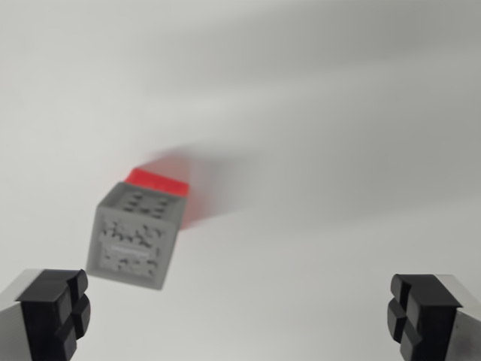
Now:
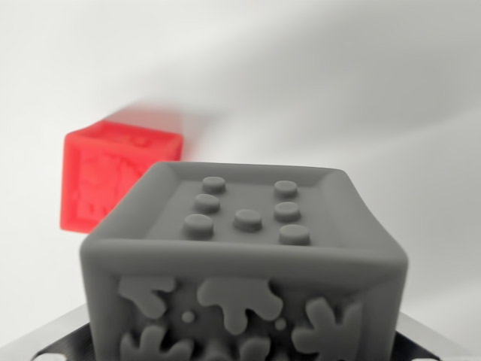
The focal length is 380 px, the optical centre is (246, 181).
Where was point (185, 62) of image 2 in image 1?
[198, 138]
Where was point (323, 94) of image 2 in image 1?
[288, 170]
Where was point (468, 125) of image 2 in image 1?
[380, 202]
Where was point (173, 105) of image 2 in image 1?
[186, 164]
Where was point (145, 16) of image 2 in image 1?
[176, 106]
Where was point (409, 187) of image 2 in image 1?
[338, 236]
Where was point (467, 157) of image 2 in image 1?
[377, 222]
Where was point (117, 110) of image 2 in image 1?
[147, 163]
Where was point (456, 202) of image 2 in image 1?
[368, 250]
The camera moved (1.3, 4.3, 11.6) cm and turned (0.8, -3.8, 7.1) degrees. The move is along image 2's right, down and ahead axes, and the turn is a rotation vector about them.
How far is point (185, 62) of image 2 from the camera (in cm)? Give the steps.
Same point in image 1: (198, 138)
Lens distortion: small
Without the rotation = (198, 138) rotated by (-0.8, 3.8, -7.1) degrees = (219, 148)
Shift in y = 148 - 62 = 86 px
Pixels from centre = 148 - 181 = -33 px
Depth = (focal length · move down - pixels from centre · move ahead) / shift = (380 · 4.3 - (-33) · 11.6) / 86 = (1634 - (-382.8)) / 86 = 2016.8 / 86 = 23.5 cm
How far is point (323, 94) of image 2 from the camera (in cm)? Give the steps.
Same point in image 1: (288, 170)
Lens distortion: small
Without the rotation = (288, 170) rotated by (-0.8, 3.8, -7.1) degrees = (312, 168)
Shift in y = 168 - 94 = 74 px
Pixels from centre = 168 - 181 = -13 px
Depth = (focal length · move down - pixels from centre · move ahead) / shift = (380 · 4.3 - (-13) · 11.6) / 74 = (1634 - (-150.8)) / 74 = 1784.8 / 74 = 24.1 cm
